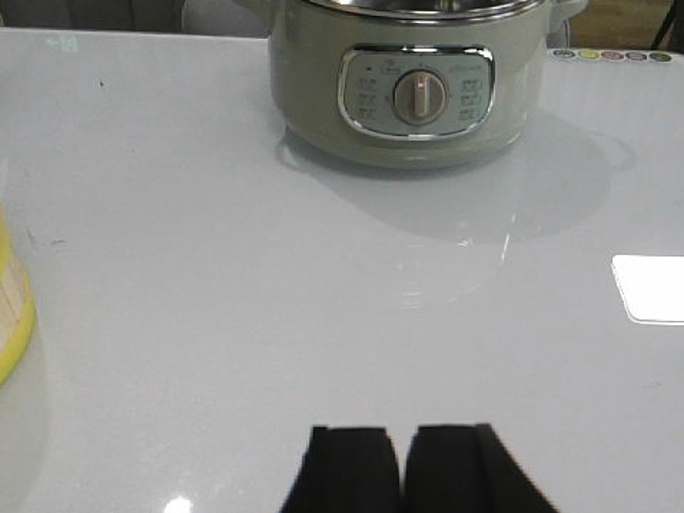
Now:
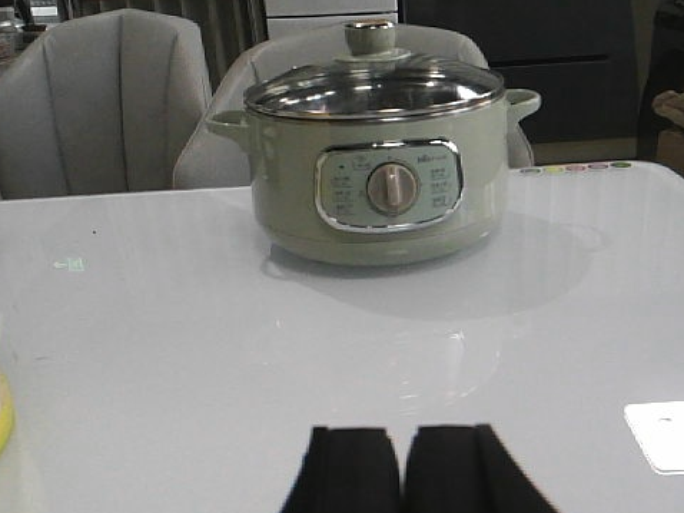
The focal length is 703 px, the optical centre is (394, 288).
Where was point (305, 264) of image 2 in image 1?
[321, 153]
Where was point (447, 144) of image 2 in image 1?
[482, 52]
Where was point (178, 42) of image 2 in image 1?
out of view
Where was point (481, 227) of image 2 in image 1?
[507, 136]
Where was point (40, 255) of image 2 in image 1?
[47, 108]
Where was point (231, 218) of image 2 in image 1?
[244, 82]
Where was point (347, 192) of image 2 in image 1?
[371, 96]
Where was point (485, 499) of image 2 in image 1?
on the gripper
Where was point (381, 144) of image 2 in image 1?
[412, 48]
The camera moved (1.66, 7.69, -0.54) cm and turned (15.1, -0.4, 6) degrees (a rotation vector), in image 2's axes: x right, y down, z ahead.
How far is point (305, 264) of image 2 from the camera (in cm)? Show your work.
Match in image 1: (321, 153)
Lens distortion: small
Without the rotation = (321, 153) rotated by (-15.1, 0.4, -6) degrees = (323, 348)
Parallax in y = 348 - 264 = 84 px
Pixels from centre = 348 - 288 = 60 px
Depth = (focal length * move down - pixels from centre * move ahead) / parallax = (703 * 7.69 - 60 * (-0.54)) / 84 = (5406.07 - (-32.4)) / 84 = 5438.47 / 84 = 64.7 cm
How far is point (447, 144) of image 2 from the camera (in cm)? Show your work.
Match in image 1: (482, 52)
Lens distortion: small
Without the rotation = (482, 52) rotated by (-15.1, 0.4, -6) degrees = (468, 238)
Parallax in y = 238 - 144 = 94 px
Pixels from centre = 238 - 288 = -50 px
Depth = (focal length * move down - pixels from centre * move ahead) / parallax = (703 * 7.69 - (-50) * (-0.54)) / 94 = (5406.07 - 27) / 94 = 5379.07 / 94 = 57.2 cm
